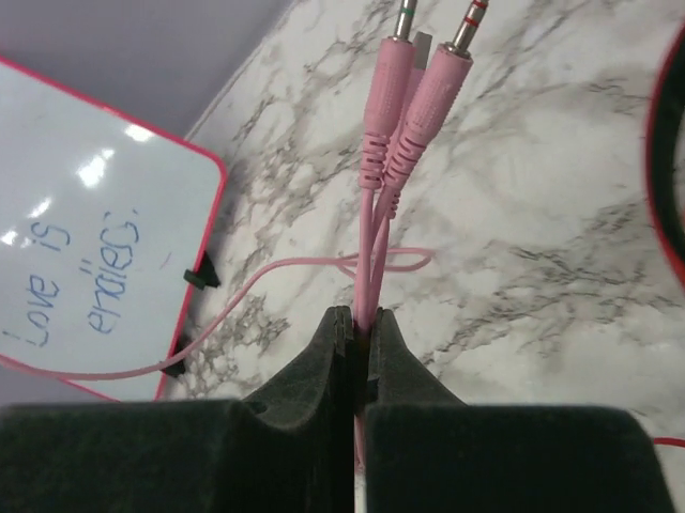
closer to viewer the spot at (x=66, y=62) vs the spot at (x=553, y=20): the spot at (x=553, y=20)
deeper object, the spot at (x=657, y=386) vs the spot at (x=137, y=174): the spot at (x=137, y=174)
the spot at (x=553, y=20) to the spot at (x=608, y=134) straight line: 8 cm
excess range of the spot at (x=231, y=373) relative to the spot at (x=608, y=134): 32 cm
camera-to-spot at (x=340, y=213) distance: 42 cm
dist the spot at (x=657, y=386) to the spot at (x=231, y=373): 46 cm
